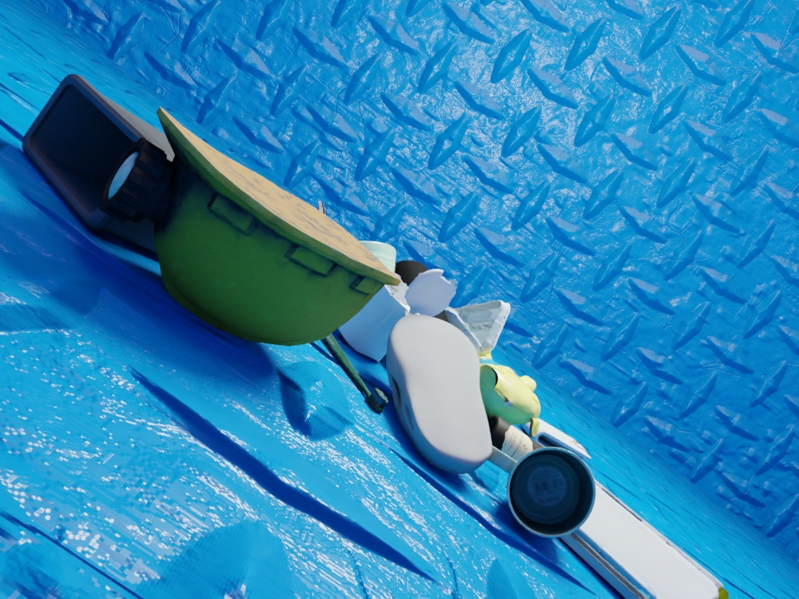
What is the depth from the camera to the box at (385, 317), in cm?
98.0
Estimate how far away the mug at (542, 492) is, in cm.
76.6
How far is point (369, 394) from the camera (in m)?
0.842
